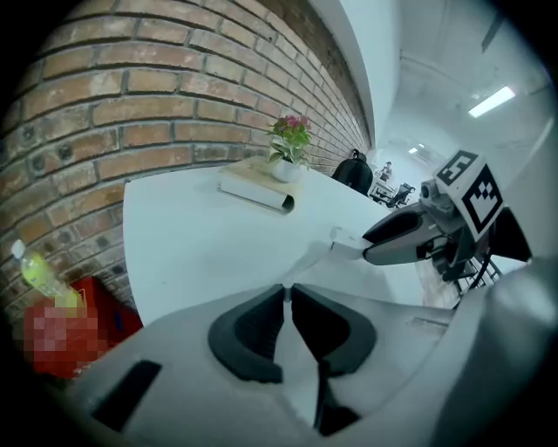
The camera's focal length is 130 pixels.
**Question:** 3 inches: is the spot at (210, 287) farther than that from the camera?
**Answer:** Yes

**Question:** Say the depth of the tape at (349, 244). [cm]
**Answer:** 16.4 centimetres

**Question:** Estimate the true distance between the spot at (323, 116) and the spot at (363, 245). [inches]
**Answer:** 31.1 inches

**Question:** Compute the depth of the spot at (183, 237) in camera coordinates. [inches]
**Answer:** 5.6 inches

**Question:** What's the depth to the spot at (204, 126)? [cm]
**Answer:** 26.6 centimetres

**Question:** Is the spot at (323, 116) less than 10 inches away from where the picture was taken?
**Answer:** No

